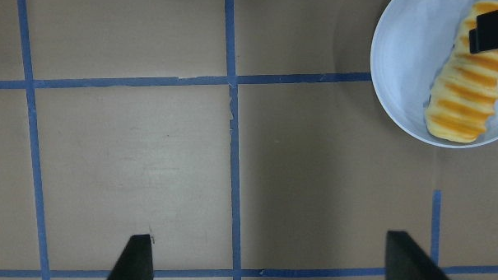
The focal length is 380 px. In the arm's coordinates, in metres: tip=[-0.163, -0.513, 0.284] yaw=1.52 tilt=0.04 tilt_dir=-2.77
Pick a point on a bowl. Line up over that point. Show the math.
Bowl: at (414, 35)
Spot straight below the gripper: (253, 133)
Gap right in the picture: about 0.184 m
Gap up in the picture: about 0.109 m
Picture right, in the arm's axes = (cos(yaw), sin(yaw)) = (cos(1.52), sin(1.52)) = (0.051, 0.999)
Picture up, in the arm's axes = (-sin(yaw), cos(yaw)) = (-0.999, 0.051)
Move = gap right * picture right + gap up * picture up = 0.184 * (0.051, 0.999) + 0.109 * (-0.999, 0.051) = (-0.100, 0.189) m
Target = tip + move = (-0.163, -0.513) + (-0.100, 0.189) = (-0.263, -0.324) m
Length of the move = sqrt((-0.100)^2 + 0.189^2) = 0.214 m
Lined up before the move (within 0.02 m)? 0.214 >= 0.02, so no
